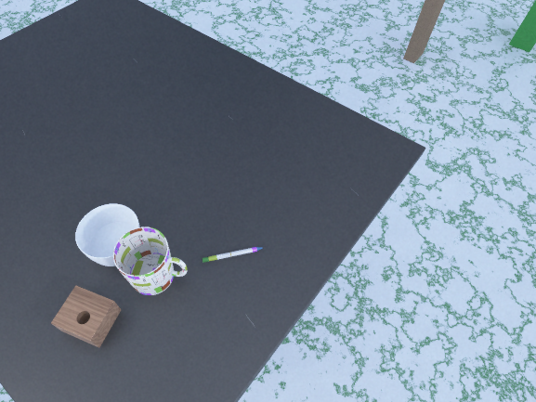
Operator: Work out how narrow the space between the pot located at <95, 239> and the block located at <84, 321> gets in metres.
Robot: 0.056
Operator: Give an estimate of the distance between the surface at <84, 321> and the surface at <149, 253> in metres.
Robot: 0.170
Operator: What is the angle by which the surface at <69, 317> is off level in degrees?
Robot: 0
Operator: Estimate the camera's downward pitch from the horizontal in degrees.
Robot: 57
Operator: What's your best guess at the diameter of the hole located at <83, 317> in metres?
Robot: 0.023
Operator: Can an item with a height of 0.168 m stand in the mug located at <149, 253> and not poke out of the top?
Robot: no
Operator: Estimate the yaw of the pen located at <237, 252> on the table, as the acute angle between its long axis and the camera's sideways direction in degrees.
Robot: 14
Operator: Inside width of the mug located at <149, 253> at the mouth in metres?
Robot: 0.094
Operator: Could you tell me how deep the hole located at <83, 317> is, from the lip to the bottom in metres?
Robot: 0.039
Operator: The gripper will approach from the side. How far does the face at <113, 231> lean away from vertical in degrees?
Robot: 90
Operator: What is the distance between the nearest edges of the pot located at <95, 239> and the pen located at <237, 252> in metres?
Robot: 0.133
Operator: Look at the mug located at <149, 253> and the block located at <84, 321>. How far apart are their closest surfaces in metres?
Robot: 0.041
